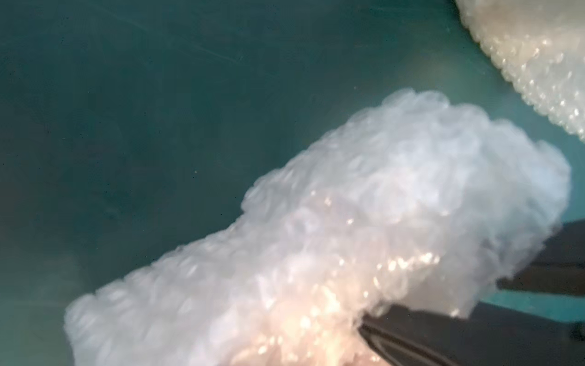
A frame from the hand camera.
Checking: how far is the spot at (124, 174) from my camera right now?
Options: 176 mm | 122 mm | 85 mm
122 mm
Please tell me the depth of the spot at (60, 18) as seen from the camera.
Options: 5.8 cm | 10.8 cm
10.8 cm
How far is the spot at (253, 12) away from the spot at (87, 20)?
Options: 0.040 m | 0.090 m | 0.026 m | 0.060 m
0.060 m
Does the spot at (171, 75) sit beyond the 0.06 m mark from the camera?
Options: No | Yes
Yes
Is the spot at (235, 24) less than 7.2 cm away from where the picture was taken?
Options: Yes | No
No
